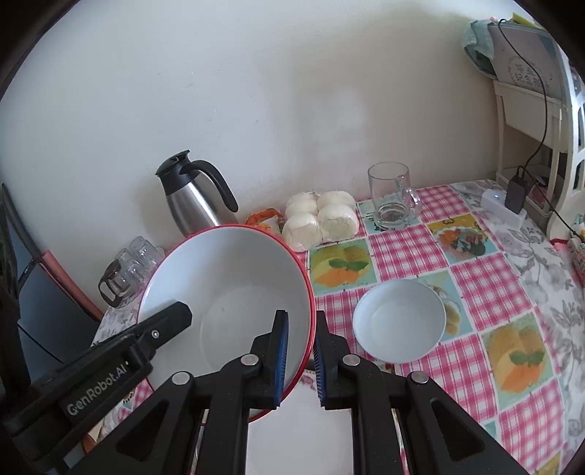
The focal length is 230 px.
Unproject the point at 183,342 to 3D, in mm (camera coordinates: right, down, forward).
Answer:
(-82, 61, 141)

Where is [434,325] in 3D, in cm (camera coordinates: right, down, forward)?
(16.3, 8.0, 22.0)

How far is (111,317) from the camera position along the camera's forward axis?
21.32 inches

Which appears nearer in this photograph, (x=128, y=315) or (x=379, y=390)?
(x=379, y=390)

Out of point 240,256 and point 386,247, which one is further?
point 386,247

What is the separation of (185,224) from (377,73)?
53.5cm

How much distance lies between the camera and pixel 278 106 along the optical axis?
0.41 meters

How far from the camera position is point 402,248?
37.4 cm

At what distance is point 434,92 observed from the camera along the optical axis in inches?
13.44

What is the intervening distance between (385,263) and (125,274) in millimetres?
673

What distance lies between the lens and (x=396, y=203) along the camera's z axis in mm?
376

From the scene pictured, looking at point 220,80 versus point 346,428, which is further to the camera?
point 220,80

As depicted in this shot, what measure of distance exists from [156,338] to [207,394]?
0.06 meters

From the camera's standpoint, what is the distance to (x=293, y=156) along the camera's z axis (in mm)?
498

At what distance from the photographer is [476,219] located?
1.145ft

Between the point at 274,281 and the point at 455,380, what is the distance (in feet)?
0.85

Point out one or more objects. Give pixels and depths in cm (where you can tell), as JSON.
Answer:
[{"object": "glass mug", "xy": [391, 196]}, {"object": "round white bowl", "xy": [400, 320], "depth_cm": 26.0}]

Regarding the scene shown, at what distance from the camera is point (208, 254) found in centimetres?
14.5
